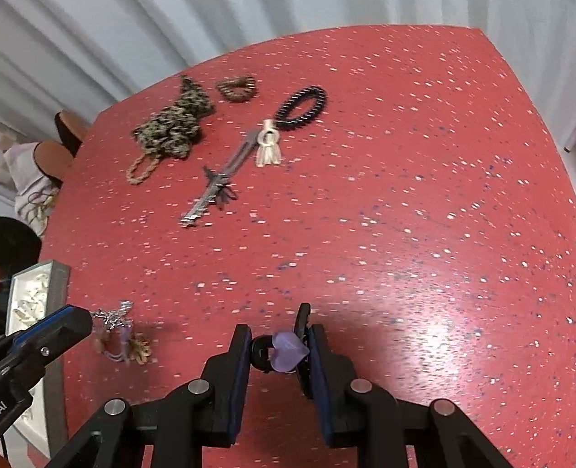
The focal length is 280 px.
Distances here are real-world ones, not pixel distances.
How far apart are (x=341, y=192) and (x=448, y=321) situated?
127mm

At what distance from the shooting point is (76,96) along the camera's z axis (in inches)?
24.59

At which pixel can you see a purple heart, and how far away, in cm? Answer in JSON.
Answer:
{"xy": [288, 354], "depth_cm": 10.5}

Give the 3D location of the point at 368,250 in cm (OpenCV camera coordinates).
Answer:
(5.8, 1.1, 19.7)

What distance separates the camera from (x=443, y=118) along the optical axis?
0.726 ft

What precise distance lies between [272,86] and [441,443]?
35.3cm

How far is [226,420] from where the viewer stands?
0.062m

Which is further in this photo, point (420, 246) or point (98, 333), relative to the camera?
point (98, 333)

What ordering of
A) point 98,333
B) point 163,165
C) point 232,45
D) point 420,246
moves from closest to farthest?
point 420,246
point 98,333
point 163,165
point 232,45

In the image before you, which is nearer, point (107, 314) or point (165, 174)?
point (107, 314)

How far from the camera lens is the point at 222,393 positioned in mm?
72

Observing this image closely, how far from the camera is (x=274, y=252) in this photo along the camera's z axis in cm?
21.9

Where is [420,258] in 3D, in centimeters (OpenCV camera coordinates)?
(9.4, 1.6, 18.3)

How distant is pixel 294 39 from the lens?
1.134 ft

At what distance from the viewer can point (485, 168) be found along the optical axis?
192mm

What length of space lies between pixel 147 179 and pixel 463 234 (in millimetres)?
340

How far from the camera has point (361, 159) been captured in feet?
0.749

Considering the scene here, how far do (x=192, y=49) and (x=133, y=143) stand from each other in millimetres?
377
